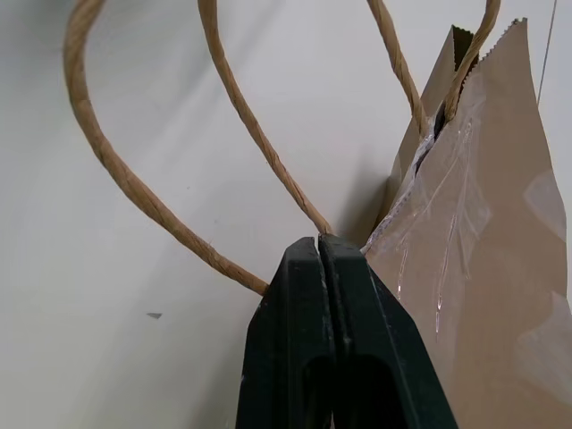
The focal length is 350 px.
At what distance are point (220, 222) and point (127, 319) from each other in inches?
2.50

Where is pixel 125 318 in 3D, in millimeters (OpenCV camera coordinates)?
(-72, 48, 161)

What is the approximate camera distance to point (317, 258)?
0.257ft

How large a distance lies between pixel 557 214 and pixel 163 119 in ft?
0.626

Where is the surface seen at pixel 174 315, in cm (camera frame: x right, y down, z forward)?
(-5.1, 4.8, 16.6)

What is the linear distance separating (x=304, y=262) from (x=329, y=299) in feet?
0.034

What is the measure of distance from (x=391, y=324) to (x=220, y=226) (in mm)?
131

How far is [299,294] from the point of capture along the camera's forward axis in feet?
0.221

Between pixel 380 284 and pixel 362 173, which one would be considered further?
pixel 362 173

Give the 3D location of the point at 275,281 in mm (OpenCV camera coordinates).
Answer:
(-1, 14, 76)

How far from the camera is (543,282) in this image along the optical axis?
148mm

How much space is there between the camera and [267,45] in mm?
230

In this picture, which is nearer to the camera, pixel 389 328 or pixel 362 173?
pixel 389 328

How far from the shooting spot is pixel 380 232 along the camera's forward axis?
0.116m

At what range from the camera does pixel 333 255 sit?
77 millimetres

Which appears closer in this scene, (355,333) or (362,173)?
(355,333)

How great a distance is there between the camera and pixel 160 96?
19.4 cm

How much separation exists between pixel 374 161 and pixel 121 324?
178 millimetres

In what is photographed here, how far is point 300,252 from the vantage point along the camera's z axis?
0.081 meters

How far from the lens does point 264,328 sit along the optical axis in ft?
0.214
